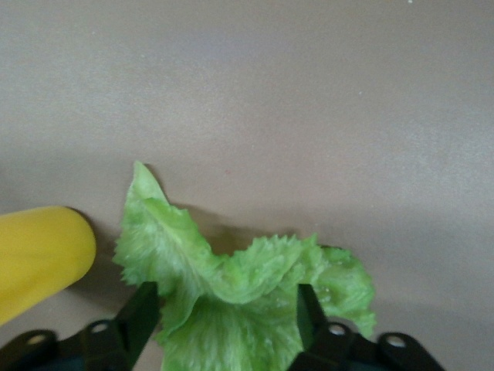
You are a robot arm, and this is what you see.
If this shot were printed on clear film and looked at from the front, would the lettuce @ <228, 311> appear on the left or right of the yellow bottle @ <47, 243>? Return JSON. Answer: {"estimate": "right"}
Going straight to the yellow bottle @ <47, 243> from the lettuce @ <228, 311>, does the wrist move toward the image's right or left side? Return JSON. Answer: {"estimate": "left"}
